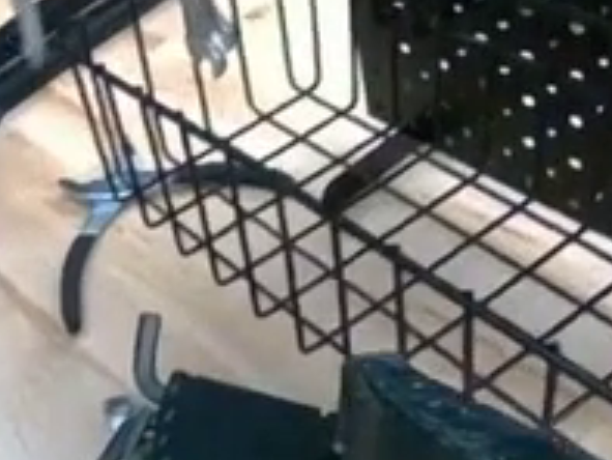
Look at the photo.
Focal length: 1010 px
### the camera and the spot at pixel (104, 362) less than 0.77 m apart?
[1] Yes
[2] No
1

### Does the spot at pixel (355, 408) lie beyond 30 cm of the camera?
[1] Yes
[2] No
2

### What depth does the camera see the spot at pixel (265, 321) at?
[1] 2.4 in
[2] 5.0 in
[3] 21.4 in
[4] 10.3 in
3

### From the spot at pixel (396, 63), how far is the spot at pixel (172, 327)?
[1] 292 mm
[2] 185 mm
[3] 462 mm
2

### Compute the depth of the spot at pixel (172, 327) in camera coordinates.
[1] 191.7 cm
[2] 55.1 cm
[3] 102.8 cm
2

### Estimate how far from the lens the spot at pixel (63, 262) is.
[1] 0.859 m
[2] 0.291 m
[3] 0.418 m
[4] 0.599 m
4

